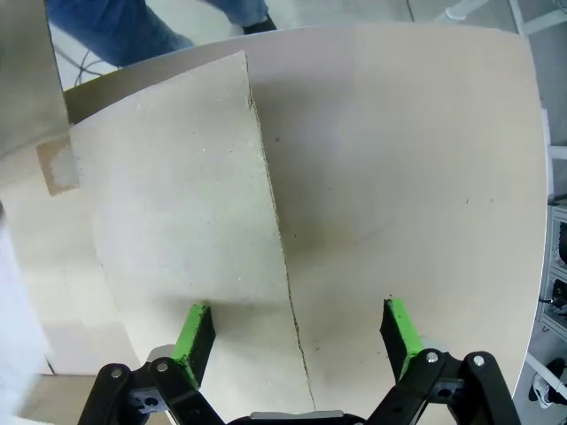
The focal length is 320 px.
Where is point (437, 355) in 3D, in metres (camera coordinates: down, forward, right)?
(0.051, 0.102, 0.057)

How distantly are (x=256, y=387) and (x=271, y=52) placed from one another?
0.25m

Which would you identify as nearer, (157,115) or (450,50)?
(157,115)

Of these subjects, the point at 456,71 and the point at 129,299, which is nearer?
the point at 129,299

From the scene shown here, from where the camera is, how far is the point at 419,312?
304 mm

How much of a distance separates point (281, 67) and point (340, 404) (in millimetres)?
359

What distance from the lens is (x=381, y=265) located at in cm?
29.1

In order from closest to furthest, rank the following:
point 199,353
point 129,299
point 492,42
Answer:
point 199,353
point 129,299
point 492,42

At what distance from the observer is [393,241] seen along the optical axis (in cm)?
28.6

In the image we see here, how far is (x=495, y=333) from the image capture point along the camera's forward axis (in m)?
0.32

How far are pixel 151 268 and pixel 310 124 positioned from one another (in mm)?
175

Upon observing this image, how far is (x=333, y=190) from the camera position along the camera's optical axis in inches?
10.82

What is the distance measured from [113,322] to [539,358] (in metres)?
2.13

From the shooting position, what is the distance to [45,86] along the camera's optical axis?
0.482ft

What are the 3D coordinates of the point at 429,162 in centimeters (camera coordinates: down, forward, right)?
(-5.2, 27.2, 13.4)

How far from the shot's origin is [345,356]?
311 millimetres

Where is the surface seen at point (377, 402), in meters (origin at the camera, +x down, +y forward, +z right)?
(0.220, 0.330, 0.112)

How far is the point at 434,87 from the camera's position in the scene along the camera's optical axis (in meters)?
0.26

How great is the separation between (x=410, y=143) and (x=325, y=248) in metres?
0.12

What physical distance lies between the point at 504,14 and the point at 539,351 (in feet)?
5.90

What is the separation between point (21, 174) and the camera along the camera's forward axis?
0.26 m

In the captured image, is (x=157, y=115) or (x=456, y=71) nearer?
(x=157, y=115)

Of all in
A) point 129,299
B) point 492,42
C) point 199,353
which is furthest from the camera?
point 492,42
